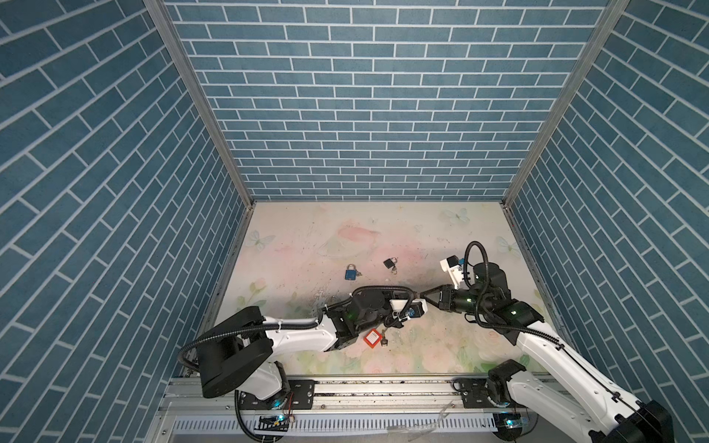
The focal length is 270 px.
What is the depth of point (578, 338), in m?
0.863
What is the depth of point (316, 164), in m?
1.116
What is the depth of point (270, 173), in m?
1.154
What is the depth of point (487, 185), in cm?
121.5
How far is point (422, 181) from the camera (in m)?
1.188
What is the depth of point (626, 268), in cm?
70.0
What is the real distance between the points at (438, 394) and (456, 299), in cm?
30.6
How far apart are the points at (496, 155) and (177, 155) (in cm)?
112.0
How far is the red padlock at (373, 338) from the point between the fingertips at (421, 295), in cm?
21.6
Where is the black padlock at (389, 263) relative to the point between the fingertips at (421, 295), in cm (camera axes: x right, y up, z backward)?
-6.9, 5.3, -25.9
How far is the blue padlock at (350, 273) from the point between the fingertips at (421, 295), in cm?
31.3
